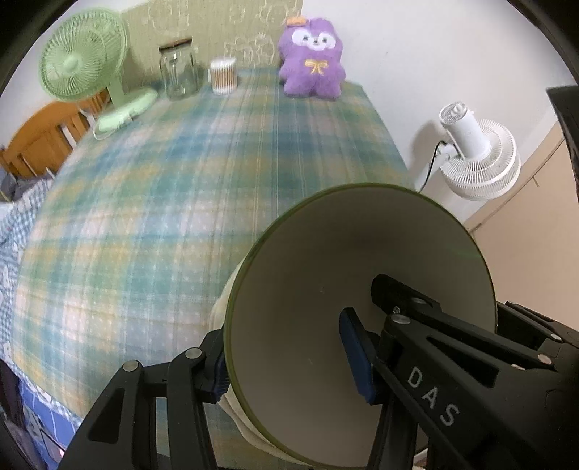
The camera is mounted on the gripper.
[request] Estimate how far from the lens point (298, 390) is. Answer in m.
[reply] 0.086 m
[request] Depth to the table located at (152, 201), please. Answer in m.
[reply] 0.236 m
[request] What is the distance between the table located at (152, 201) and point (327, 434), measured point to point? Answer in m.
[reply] 0.290 m
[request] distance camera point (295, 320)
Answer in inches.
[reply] 4.1 in
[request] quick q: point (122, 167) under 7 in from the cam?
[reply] no
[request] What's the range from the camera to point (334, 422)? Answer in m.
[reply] 0.080 m
